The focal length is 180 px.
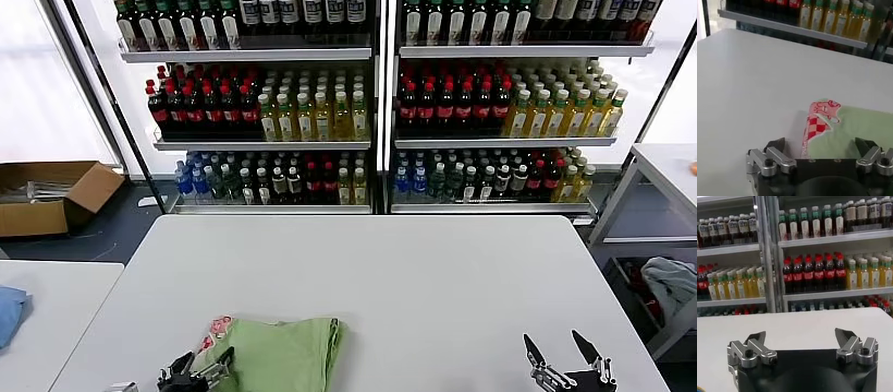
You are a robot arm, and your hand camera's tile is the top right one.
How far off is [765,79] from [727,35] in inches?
9.89

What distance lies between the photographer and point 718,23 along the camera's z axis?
1577mm

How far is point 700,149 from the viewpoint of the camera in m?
0.215

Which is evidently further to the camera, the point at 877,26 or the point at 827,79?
the point at 877,26

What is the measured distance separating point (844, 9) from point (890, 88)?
0.733 metres

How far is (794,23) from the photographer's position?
1.042 m

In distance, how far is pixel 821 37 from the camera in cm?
104.2

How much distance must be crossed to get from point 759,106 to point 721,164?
0.112 meters

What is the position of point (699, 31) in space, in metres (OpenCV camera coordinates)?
(-0.903, -0.632, 1.761)

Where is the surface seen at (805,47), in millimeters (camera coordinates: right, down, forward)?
(34, -160, 553)

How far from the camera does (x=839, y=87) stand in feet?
1.262

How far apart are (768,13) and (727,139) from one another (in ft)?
3.184

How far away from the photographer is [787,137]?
0.247m

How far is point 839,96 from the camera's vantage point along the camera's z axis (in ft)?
1.166

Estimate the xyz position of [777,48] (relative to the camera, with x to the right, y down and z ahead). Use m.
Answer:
(-0.048, -0.140, 0.506)

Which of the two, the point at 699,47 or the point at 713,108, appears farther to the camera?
the point at 699,47

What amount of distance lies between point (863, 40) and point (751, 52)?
0.819m

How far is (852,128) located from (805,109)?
0.083 m

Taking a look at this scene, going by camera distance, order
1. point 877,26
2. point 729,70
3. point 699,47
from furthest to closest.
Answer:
1. point 877,26
2. point 699,47
3. point 729,70

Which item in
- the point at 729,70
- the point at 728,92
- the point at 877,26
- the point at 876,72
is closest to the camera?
the point at 728,92

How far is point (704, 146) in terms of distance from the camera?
218 mm

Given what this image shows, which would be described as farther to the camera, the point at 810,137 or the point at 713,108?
the point at 713,108

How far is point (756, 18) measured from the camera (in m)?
1.026
